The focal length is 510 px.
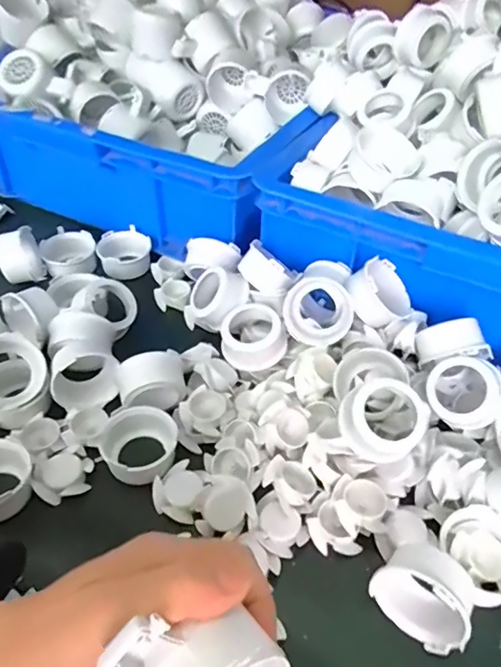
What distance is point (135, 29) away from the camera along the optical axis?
597 mm

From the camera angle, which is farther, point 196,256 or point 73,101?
point 73,101

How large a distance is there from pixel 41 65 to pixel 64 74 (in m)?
0.03

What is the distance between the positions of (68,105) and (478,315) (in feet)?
1.61

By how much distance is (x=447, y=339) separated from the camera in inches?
15.37

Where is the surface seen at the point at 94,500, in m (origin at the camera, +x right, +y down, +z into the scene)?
(-0.108, 0.117, 0.354)

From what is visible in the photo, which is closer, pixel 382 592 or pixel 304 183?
pixel 382 592

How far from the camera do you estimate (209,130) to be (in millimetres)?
653

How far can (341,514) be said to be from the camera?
1.081 feet

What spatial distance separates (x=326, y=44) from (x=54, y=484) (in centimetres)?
62.9

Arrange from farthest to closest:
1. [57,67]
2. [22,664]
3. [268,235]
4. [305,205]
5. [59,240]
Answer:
[57,67] > [59,240] > [268,235] > [305,205] > [22,664]

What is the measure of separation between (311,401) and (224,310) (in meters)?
0.10

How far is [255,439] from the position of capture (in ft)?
1.19

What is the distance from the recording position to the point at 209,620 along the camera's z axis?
0.19 meters

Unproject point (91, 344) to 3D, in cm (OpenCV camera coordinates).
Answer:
(-12.7, 0.9, 40.7)

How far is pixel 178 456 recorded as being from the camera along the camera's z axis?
37.0 centimetres

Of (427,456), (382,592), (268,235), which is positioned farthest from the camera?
(268,235)

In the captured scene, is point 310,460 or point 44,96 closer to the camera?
point 310,460

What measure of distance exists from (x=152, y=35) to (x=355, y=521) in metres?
0.57

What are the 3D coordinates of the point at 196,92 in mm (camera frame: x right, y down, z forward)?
(-66, -295, 622)

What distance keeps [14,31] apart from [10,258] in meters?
0.32

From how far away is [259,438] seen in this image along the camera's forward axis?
36.2cm

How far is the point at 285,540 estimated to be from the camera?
1.074ft
